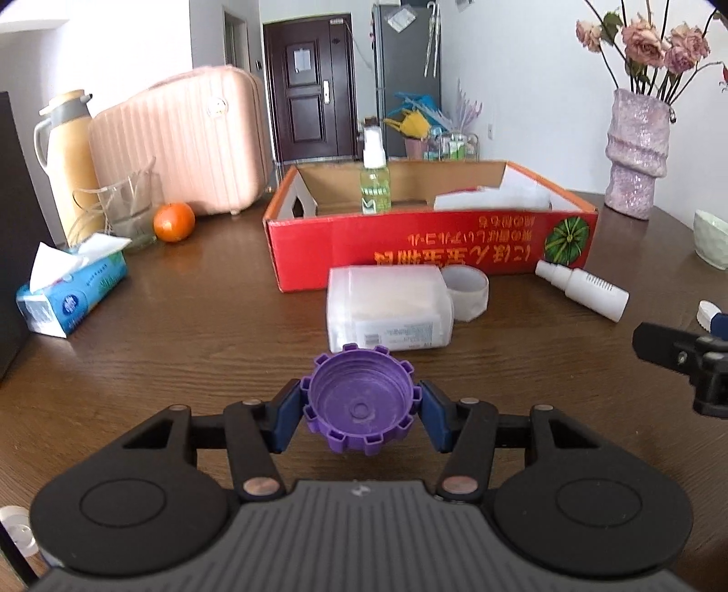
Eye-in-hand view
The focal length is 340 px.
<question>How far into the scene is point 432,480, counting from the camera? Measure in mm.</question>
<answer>157 millimeters</answer>
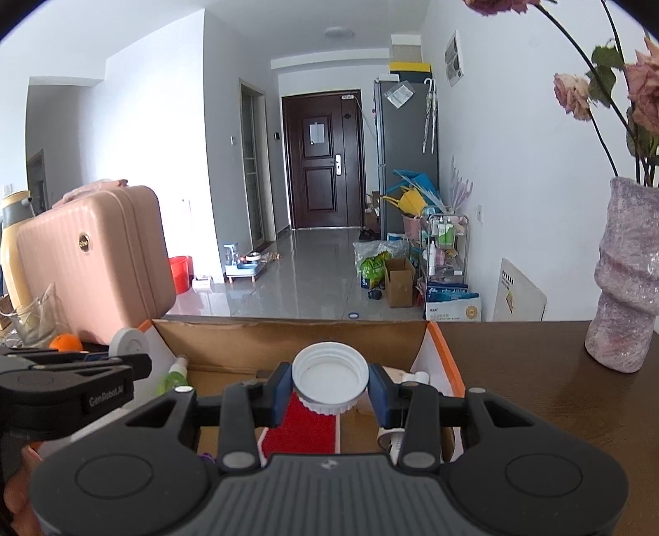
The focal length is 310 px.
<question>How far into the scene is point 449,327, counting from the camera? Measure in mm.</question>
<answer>410 millimeters</answer>
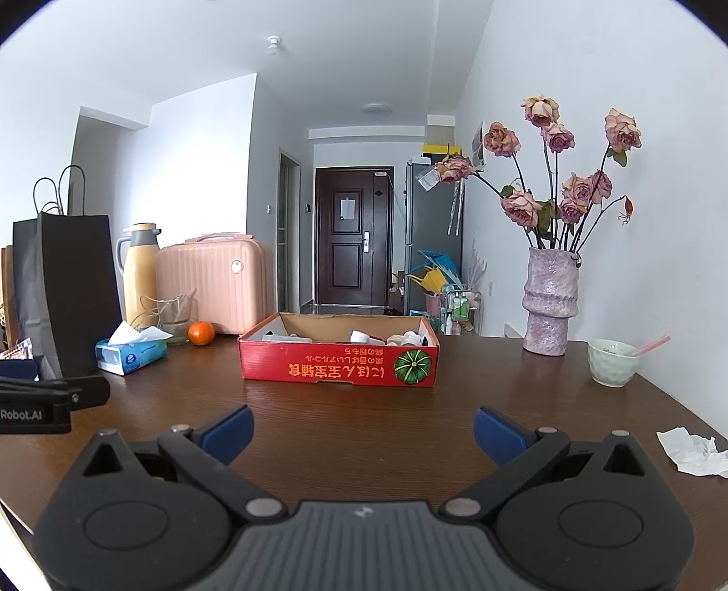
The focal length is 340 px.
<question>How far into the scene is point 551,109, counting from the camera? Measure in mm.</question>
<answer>478 millimeters</answer>
